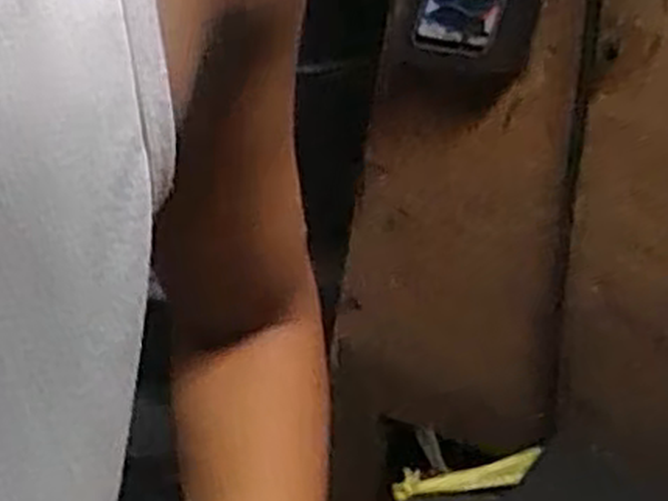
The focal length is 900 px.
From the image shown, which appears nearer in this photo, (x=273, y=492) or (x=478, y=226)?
(x=273, y=492)

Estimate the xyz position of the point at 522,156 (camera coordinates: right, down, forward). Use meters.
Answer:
(0.185, -0.092, 0.948)

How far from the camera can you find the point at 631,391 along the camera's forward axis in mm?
942

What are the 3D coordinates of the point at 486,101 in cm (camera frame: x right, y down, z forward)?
(15.3, -15.2, 97.9)

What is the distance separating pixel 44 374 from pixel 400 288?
2.752 feet

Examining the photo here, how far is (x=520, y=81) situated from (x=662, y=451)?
0.394 meters

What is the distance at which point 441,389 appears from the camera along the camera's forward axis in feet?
3.309

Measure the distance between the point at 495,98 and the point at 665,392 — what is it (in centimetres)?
34.4

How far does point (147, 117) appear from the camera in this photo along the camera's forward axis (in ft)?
0.795

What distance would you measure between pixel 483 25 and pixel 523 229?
208mm

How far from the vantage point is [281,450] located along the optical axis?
42.8cm

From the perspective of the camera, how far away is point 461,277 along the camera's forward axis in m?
1.005

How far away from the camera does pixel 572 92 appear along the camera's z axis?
895mm

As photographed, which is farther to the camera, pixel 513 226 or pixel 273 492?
pixel 513 226

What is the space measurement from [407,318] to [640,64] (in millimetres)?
350

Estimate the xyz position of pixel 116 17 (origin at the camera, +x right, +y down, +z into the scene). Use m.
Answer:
(-0.055, -0.058, 0.224)

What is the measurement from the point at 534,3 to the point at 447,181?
19.7cm

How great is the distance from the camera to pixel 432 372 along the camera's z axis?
102.2 centimetres

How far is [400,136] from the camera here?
1045mm

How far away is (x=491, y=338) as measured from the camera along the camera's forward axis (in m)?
0.983
